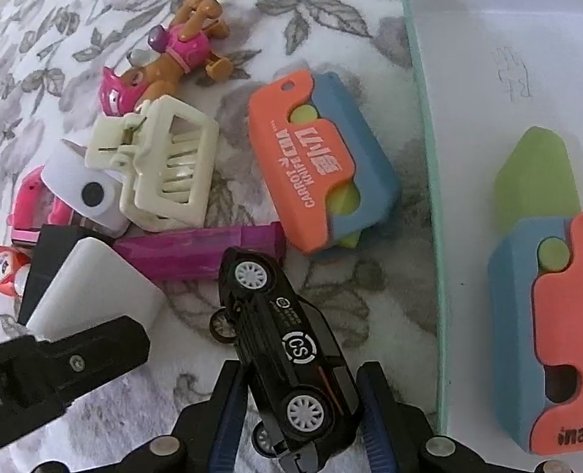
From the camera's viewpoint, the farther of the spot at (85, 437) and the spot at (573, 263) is the spot at (85, 437).
